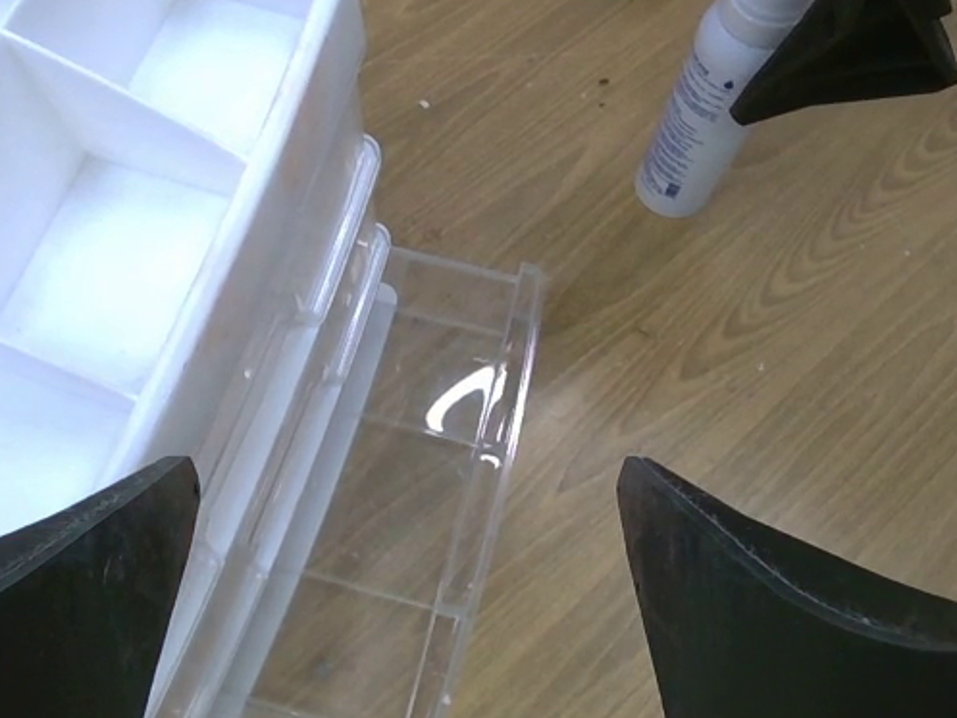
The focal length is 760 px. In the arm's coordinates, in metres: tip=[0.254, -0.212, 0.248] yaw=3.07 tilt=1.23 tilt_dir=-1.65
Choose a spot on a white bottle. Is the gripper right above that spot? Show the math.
White bottle: pixel (696, 145)
Spot straight below the gripper: (427, 585)
Gap right in the image ≈ 0.132 m
Gap up in the image ≈ 0.200 m
Image right, in the arm's axes = (cos(yaw), sin(yaw)) = (cos(3.07), sin(3.07)) = (-0.997, 0.072)
Image up, in the arm's axes = (-sin(yaw), cos(yaw)) = (-0.072, -0.997)
Move = gap right × image right + gap up × image up = 0.132 × (-0.997, 0.072) + 0.200 × (-0.072, -0.997) = (-0.146, -0.190) m
New position = tip + move = (0.254, -0.212) + (-0.146, -0.190) = (0.108, -0.402) m
Length of the move = √((-0.146)² + (-0.190)²) = 0.240 m
Lined up (within 0.02 m)? 0.240 ≥ 0.02, so no
